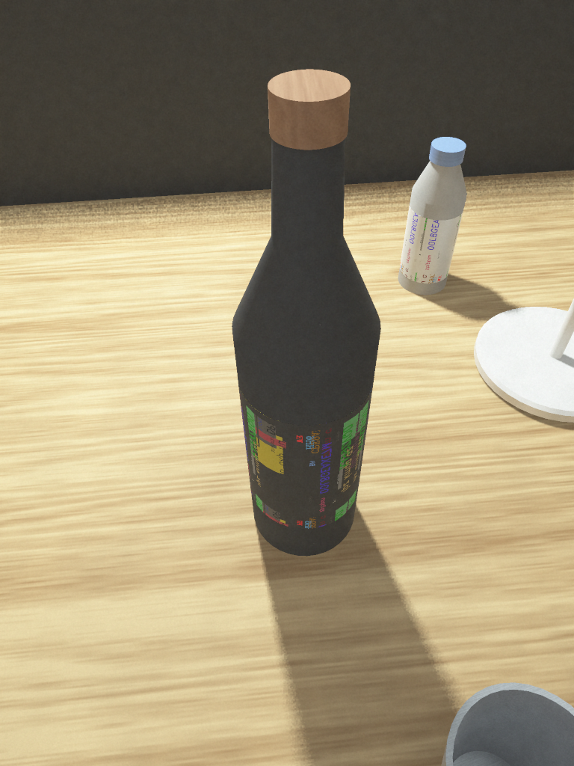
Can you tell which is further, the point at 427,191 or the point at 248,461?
the point at 427,191

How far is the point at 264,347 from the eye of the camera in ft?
0.873

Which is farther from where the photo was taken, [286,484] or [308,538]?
[308,538]

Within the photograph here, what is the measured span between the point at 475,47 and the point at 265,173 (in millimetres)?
278

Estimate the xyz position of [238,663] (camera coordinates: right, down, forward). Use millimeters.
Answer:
(-31, 176, 356)

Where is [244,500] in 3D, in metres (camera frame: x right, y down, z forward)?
(-0.033, 0.090, 0.434)

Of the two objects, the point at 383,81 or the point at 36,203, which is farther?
the point at 36,203

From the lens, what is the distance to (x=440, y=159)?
0.500 m

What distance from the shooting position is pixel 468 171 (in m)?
0.753

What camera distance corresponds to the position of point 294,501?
35.0 cm

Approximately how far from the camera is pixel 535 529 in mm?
415

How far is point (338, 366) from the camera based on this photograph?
0.266m

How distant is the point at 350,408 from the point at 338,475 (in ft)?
0.196

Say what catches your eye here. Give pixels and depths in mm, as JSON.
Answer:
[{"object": "bottle", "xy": [306, 329], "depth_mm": 256}]

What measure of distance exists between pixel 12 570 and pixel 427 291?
1.476 ft

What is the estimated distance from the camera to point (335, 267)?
0.815 ft

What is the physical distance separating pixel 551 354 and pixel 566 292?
12.0 centimetres

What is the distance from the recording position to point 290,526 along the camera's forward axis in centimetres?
37.4
